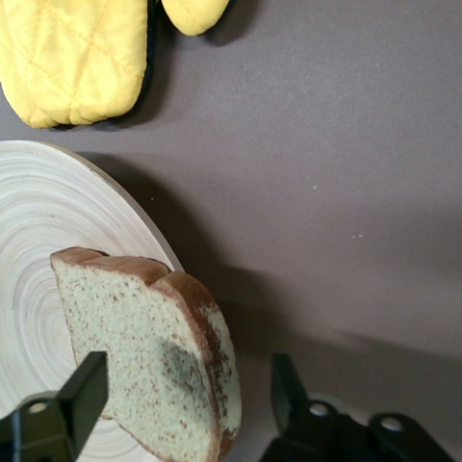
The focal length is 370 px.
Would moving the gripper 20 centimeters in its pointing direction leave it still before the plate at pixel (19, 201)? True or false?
False.
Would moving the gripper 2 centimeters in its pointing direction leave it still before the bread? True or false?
False.
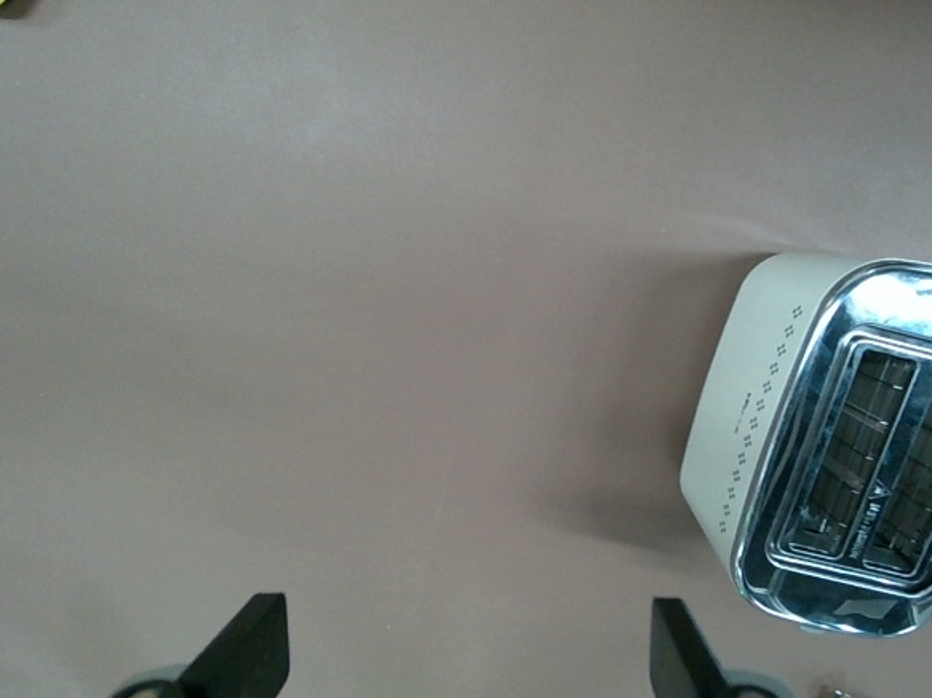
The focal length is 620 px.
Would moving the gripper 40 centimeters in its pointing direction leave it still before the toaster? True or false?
False.
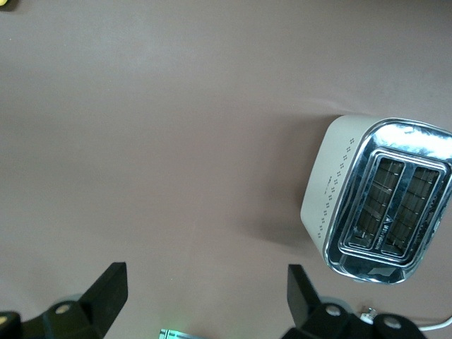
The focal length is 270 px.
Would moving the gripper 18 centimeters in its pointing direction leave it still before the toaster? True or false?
True.
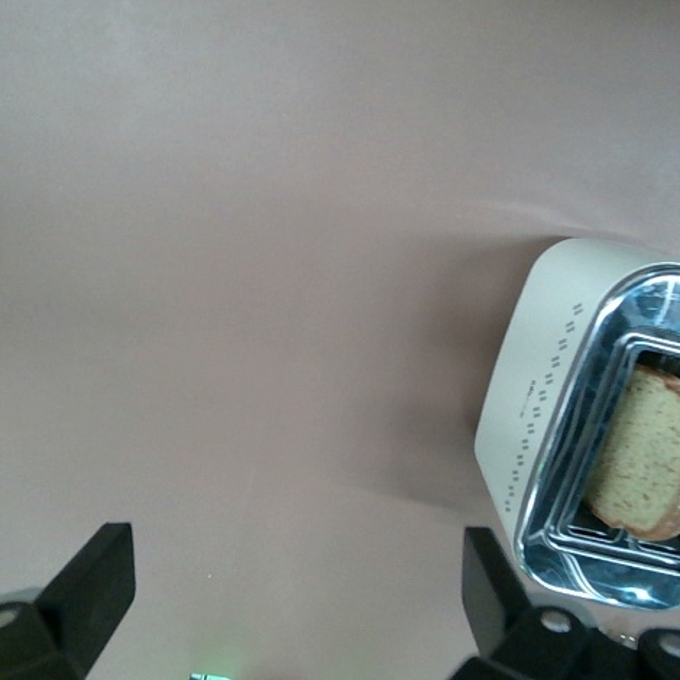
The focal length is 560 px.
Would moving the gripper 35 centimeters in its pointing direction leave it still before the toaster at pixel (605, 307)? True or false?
False.
